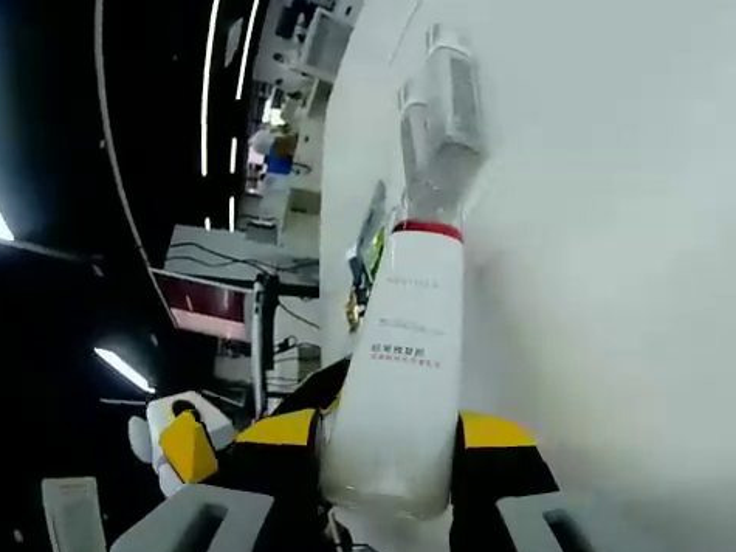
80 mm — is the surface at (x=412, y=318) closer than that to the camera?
No.

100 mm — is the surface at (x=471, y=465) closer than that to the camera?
Yes.

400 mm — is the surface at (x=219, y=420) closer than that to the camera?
Yes.

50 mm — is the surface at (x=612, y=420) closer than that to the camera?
No.

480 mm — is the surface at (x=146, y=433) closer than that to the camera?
Yes.

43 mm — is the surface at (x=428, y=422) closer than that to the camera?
No.

